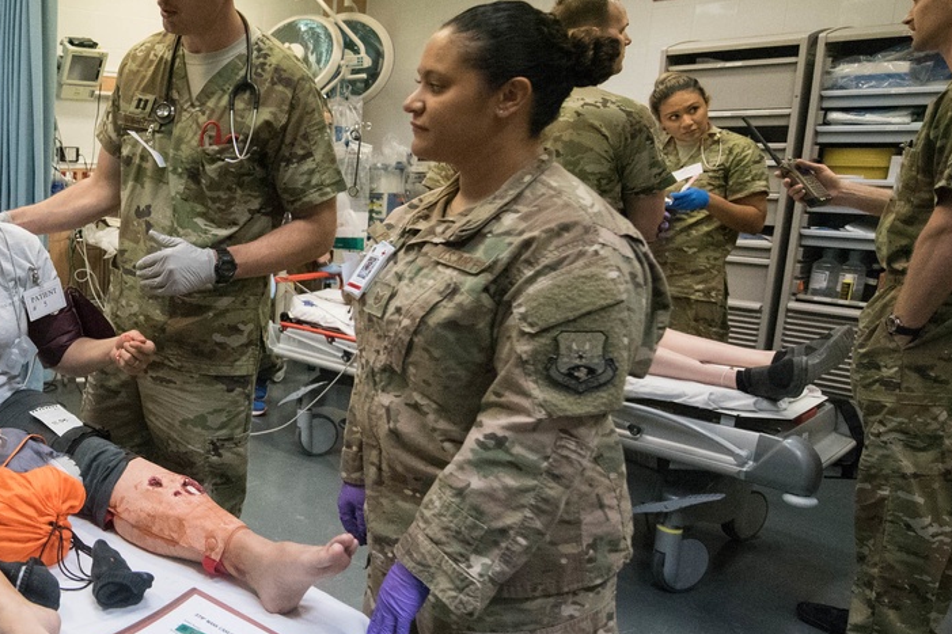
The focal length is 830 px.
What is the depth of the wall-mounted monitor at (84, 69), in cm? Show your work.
Endpoints: (82, 38), (82, 100)
Physical span ≈ 37.6 cm
Apparent span = 100 − 38 = 62 px
Distance from the camera = focal length × physical span / apparent span = 830 × 37.6 / 62 = 503.4 cm
